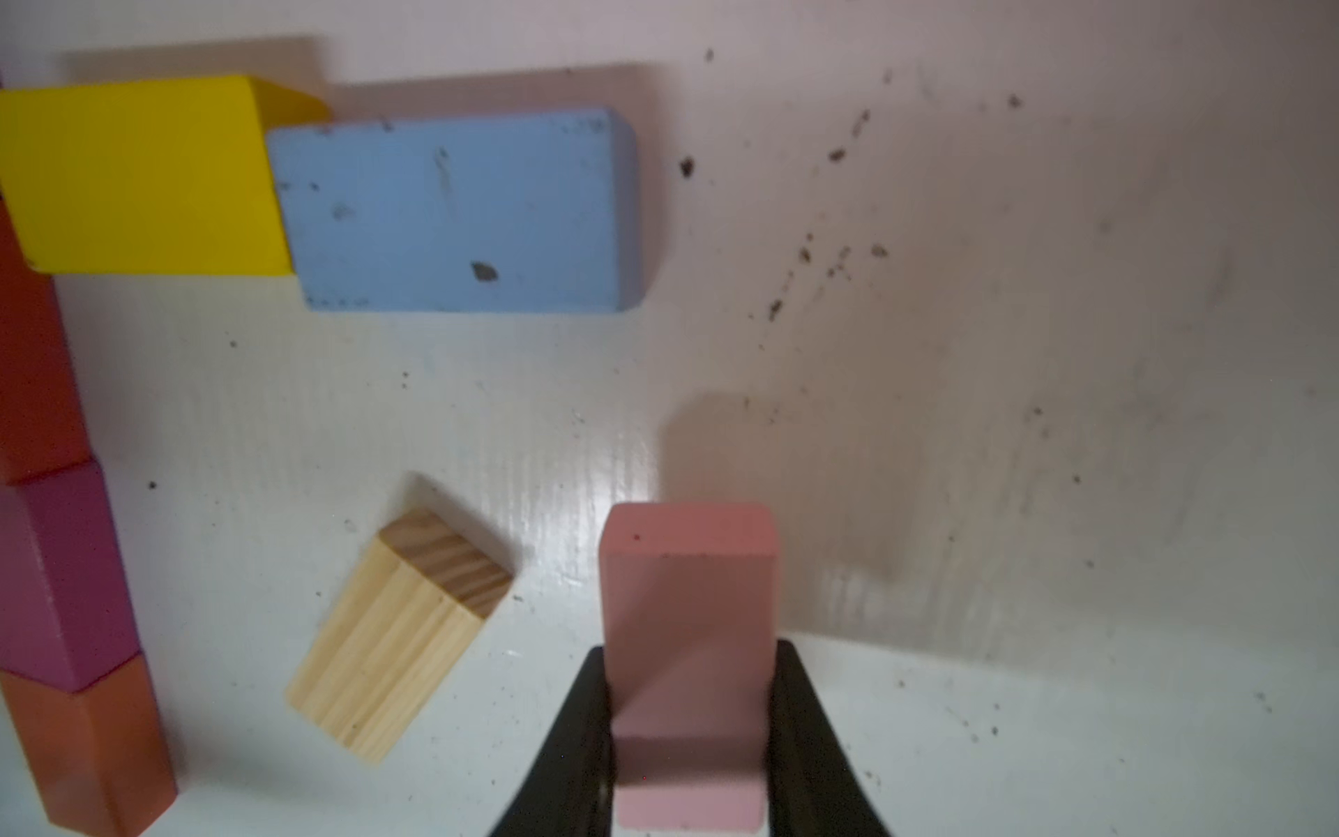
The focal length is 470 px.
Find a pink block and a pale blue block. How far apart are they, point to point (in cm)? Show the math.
Pink block: at (690, 573), depth ≈ 7.4 cm
Pale blue block: at (481, 213), depth ≈ 7.7 cm
Difference in the image plane ≈ 6.4 cm
Depth difference = 7.7 − 7.4 = 0.3 cm
Distance = √(difference in the image plane² + depth difference²) = √(6.4² + 0.3²) = 6.4 cm
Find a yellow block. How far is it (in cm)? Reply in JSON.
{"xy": [137, 187], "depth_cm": 8.5}
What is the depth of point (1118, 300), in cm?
8.1
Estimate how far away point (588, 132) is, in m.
0.07
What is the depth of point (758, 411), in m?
0.10
